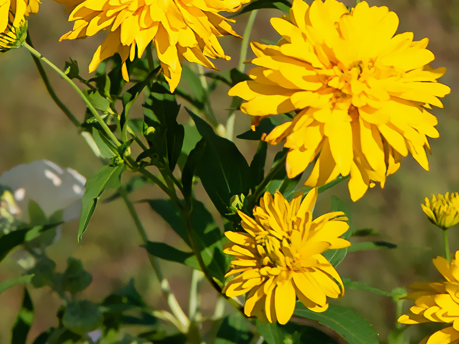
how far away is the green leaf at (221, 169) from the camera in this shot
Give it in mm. I'd say 459 millimetres.
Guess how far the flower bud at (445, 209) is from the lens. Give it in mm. About 452 millimetres from the camera.
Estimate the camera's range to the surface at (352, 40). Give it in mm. The depth is 394 millimetres.
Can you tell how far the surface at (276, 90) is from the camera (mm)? That's 396 millimetres.
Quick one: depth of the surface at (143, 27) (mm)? Approximately 412 millimetres.
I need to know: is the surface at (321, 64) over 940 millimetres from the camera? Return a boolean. False
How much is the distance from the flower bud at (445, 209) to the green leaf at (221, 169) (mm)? Close to 95 millimetres.
